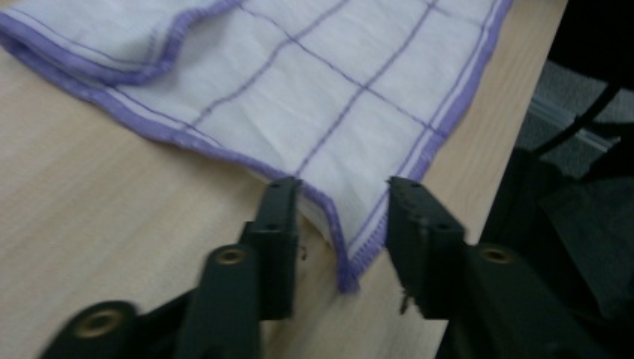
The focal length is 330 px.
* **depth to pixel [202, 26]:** 16.4 centimetres
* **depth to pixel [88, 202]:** 11.4 centimetres
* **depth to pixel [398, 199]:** 8.6 centimetres
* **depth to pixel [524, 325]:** 5.0 centimetres
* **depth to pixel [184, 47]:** 15.6 centimetres
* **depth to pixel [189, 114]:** 13.8 centimetres
